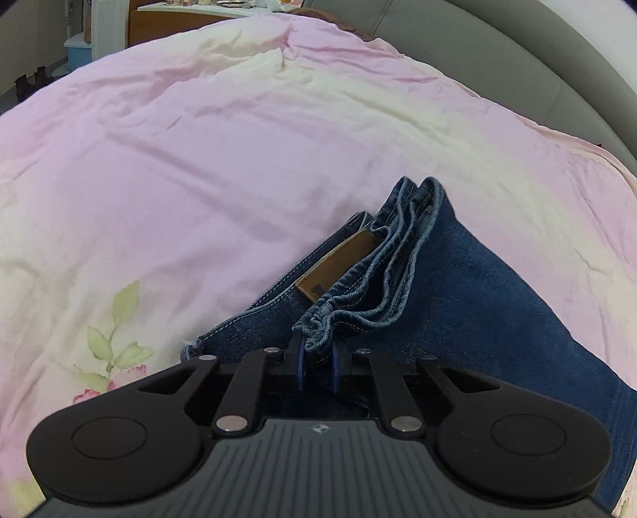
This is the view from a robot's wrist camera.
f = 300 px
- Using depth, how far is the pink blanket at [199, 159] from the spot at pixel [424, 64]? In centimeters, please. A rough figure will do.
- 75 cm.
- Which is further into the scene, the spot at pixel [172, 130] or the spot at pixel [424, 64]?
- The spot at pixel [424, 64].
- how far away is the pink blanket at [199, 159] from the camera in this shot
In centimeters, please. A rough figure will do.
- 22 cm.
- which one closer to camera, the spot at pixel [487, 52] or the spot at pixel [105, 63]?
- The spot at pixel [105, 63].
